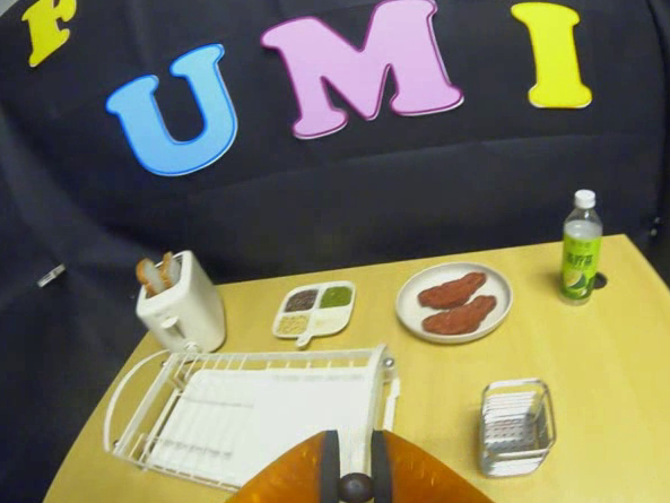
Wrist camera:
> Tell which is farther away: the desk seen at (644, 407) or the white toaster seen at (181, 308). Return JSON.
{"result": "white toaster"}
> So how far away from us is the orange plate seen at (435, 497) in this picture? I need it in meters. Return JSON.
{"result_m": 0.078}
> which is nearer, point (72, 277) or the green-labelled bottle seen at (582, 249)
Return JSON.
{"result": "green-labelled bottle seen at (582, 249)"}
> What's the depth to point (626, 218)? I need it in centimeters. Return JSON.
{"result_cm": 74.8}
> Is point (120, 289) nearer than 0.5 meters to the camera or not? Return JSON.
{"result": false}
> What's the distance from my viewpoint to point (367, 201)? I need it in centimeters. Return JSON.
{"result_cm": 80.7}
